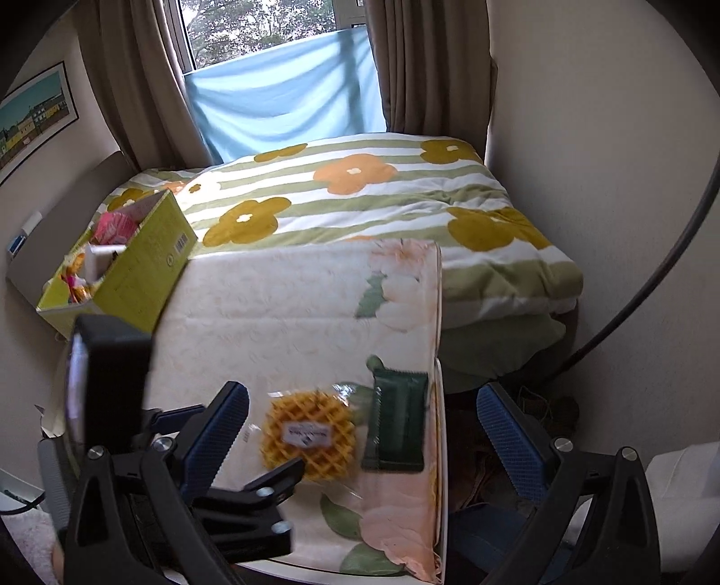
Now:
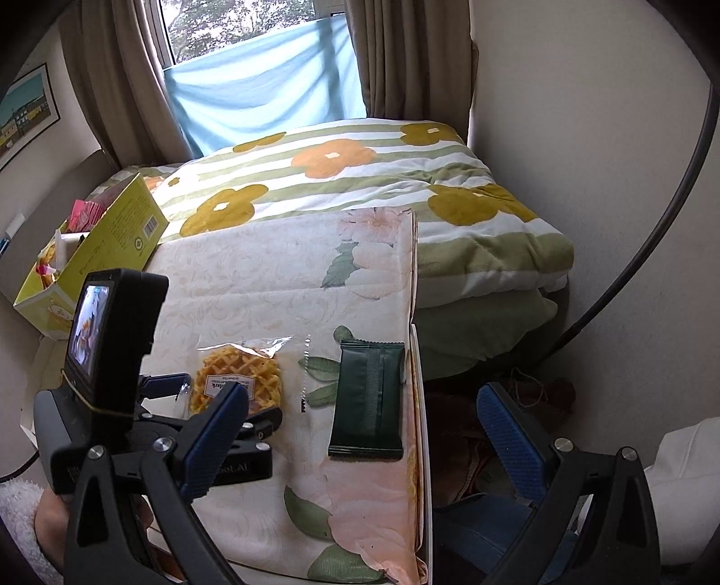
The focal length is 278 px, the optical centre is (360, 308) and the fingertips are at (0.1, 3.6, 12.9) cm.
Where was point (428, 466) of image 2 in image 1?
[446, 478]
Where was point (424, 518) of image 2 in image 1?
[440, 520]
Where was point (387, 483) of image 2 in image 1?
[410, 491]
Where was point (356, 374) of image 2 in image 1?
[386, 399]
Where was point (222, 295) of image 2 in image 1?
[259, 319]
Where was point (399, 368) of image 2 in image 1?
[423, 395]
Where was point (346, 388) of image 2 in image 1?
[377, 411]
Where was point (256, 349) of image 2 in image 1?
[296, 373]
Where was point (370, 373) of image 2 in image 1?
[399, 399]
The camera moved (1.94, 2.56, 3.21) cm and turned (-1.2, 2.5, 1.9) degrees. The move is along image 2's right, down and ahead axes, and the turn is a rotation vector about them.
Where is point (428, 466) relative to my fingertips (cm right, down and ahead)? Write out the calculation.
Match in image 1: (446, 478)
Lens distortion: too large to triangulate
Depth by eye ≈ 13.7 cm
Right of the camera ≈ 3.9 cm
Down from the camera ≈ 9.1 cm
From the fingertips = (right, down, depth) − fingertips = (3.9, 9.1, 13.7) − (0.1, 3.6, 12.9) = (3.8, 5.5, 0.8) cm
Between the fingers? no
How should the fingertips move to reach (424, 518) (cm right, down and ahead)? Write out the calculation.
Match in image 1: (440, 520)
Lens distortion: too large to triangulate
Depth by eye ≈ 11.9 cm
Right of the camera ≈ 3.5 cm
Down from the camera ≈ 11.7 cm
From the fingertips = (right, down, depth) − fingertips = (3.5, 11.7, 11.9) − (0.1, 3.6, 12.9) = (3.4, 8.1, -1.0) cm
Between the fingers? no
